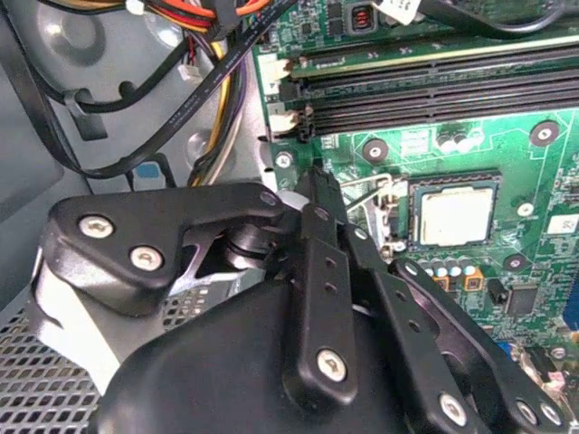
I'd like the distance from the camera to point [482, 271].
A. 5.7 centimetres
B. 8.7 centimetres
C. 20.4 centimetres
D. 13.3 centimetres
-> C
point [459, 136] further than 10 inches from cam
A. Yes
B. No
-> B
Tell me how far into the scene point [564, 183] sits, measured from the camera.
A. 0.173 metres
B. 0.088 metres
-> A
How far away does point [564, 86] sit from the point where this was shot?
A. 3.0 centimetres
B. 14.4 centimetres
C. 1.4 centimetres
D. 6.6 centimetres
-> B
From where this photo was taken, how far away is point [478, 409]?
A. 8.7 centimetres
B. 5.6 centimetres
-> A
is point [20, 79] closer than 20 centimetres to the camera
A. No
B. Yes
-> B
